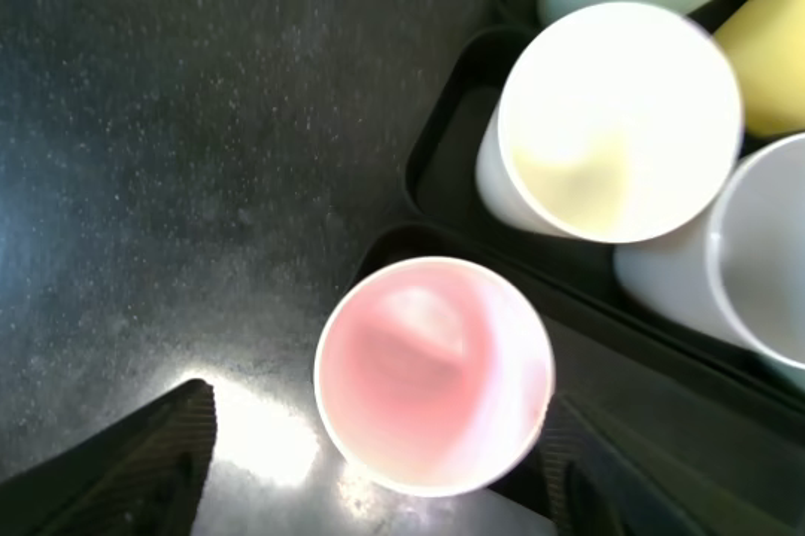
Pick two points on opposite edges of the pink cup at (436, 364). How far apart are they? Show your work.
True size: about 7.5 cm
Edges: (397, 490), (469, 263)
Apparent size = sqrt((469 - 397)^2 + (490 - 263)^2) = 238 px
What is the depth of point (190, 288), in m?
0.24
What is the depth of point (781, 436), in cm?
23.7
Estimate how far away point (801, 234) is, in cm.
16.5
